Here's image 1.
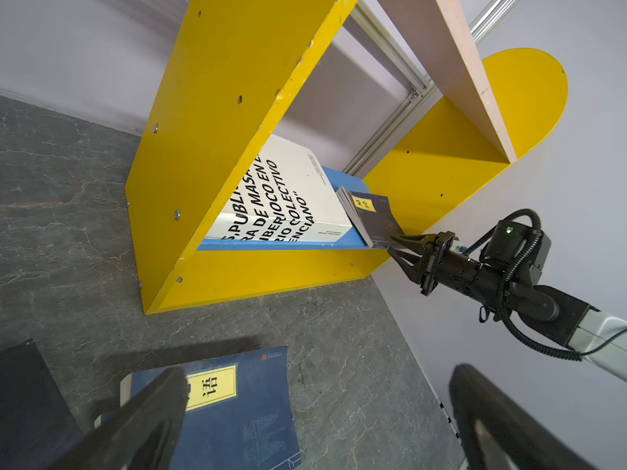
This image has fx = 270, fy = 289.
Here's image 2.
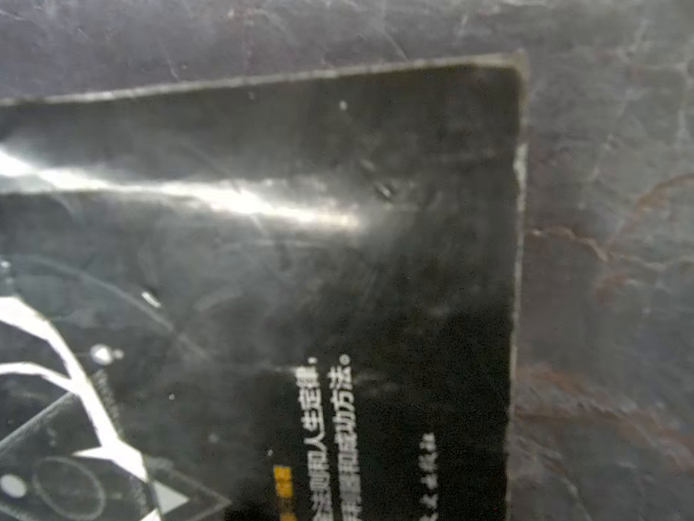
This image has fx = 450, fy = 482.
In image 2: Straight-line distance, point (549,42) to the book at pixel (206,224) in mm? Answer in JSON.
{"result_mm": 74}
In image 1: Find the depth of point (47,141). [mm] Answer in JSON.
{"result_mm": 375}
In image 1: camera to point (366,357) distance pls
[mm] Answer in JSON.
{"result_mm": 538}
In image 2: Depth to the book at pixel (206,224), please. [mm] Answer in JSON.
{"result_mm": 82}
